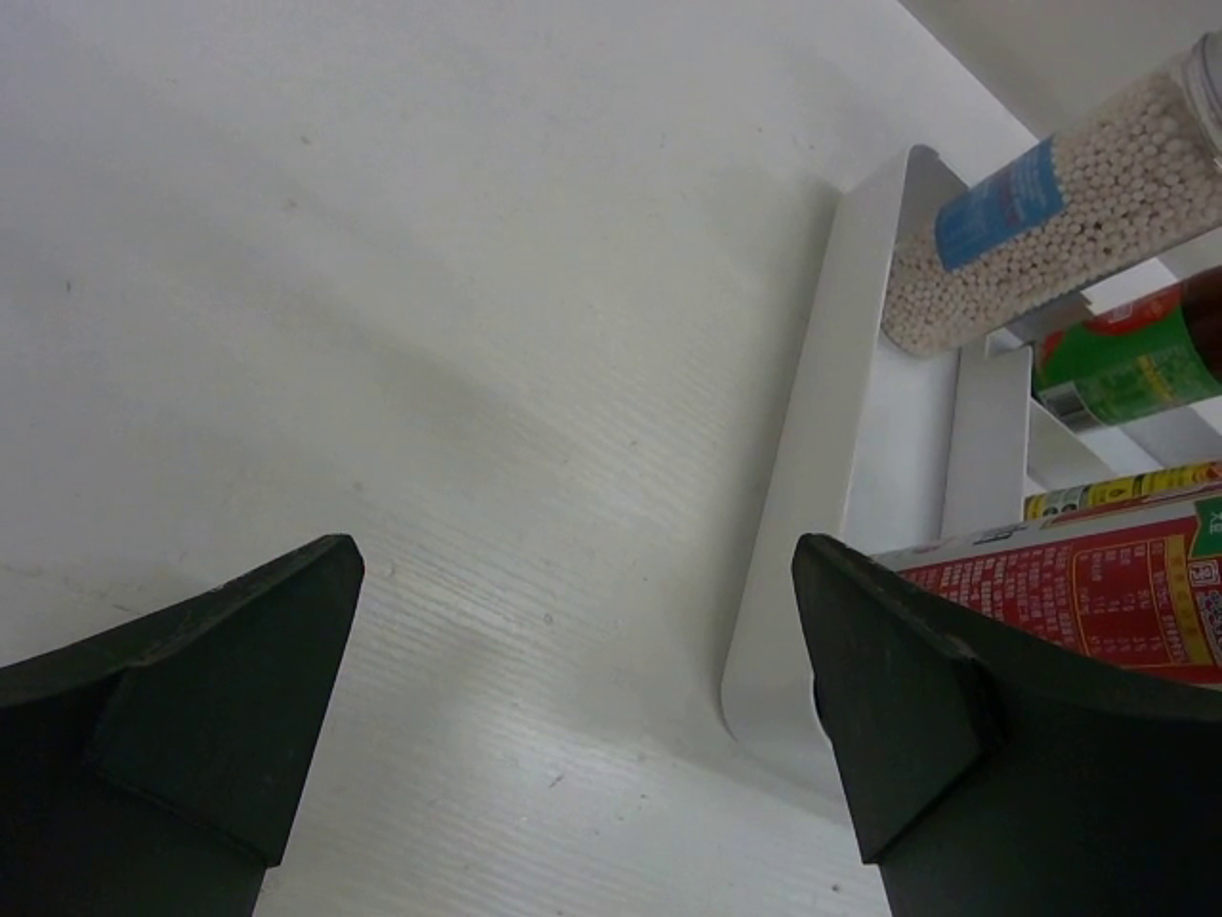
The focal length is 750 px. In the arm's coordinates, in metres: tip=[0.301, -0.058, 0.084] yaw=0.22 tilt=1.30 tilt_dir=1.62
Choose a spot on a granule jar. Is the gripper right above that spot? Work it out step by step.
Granule jar: at (1121, 186)
Spot straight below the gripper: (445, 610)
Offset right in the picture ≈ 0.188 m
Offset up in the picture ≈ 0.142 m
Picture right, in the arm's axes = (cos(yaw), sin(yaw)) = (cos(0.22), sin(0.22)) = (0.976, 0.218)
Picture up, in the arm's axes = (-sin(yaw), cos(yaw)) = (-0.218, 0.976)
Move = offset right × picture right + offset up × picture up = 0.188 × (0.976, 0.218) + 0.142 × (-0.218, 0.976) = (0.153, 0.180) m
Target = tip + move = (0.301, -0.058) + (0.153, 0.180) = (0.454, 0.122) m
Length of the move = √(0.153² + 0.180²) = 0.236 m
Lined up (within 0.02 m)? 0.236 ≥ 0.02, so no
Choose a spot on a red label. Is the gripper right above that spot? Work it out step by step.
Red label: at (1121, 597)
Spot straight below the gripper: (445, 610)
Offset right in the picture ≈ 0.119 m
Offset up in the picture ≈ -0.005 m
Picture right, in the arm's axes = (cos(yaw), sin(yaw)) = (cos(0.22), sin(0.22)) = (0.976, 0.218)
Picture up, in the arm's axes = (-sin(yaw), cos(yaw)) = (-0.218, 0.976)
Move = offset right × picture right + offset up × picture up = 0.119 × (0.976, 0.218) + (-0.005) × (-0.218, 0.976) = (0.117, 0.021) m
Target = tip + move = (0.301, -0.058) + (0.117, 0.021) = (0.418, -0.037) m
Length of the move = √(0.117² + 0.021²) = 0.119 m
Lined up (within 0.02 m)? 0.119 ≥ 0.02, so no
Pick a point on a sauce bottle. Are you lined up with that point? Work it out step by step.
Sauce bottle: at (1148, 358)
Spot straight below the gripper: (445, 610)
Offset right in the picture ≈ 0.275 m
Offset up in the picture ≈ 0.120 m
Picture right, in the arm's axes = (cos(yaw), sin(yaw)) = (cos(0.22), sin(0.22)) = (0.976, 0.218)
Picture up, in the arm's axes = (-sin(yaw), cos(yaw)) = (-0.218, 0.976)
Move = offset right × picture right + offset up × picture up = 0.275 × (0.976, 0.218) + 0.120 × (-0.218, 0.976) = (0.242, 0.177) m
Target = tip + move = (0.301, -0.058) + (0.242, 0.177) = (0.543, 0.119) m
Length of the move = √(0.242² + 0.177²) = 0.300 m
Lined up (within 0.02 m)? 0.300 ≥ 0.02, so no
